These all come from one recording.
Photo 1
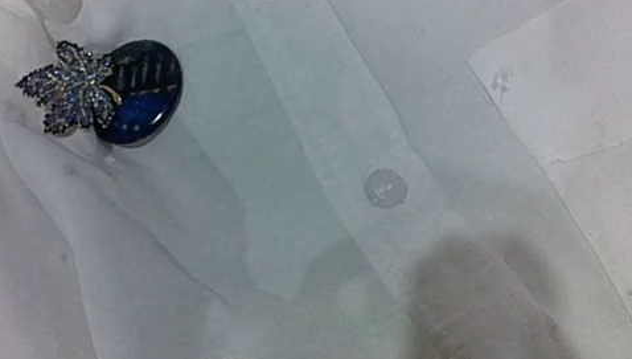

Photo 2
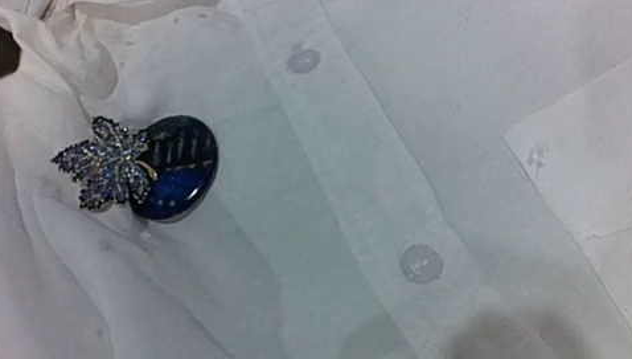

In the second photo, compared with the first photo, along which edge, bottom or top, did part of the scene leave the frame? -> bottom
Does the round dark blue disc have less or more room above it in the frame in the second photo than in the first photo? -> more
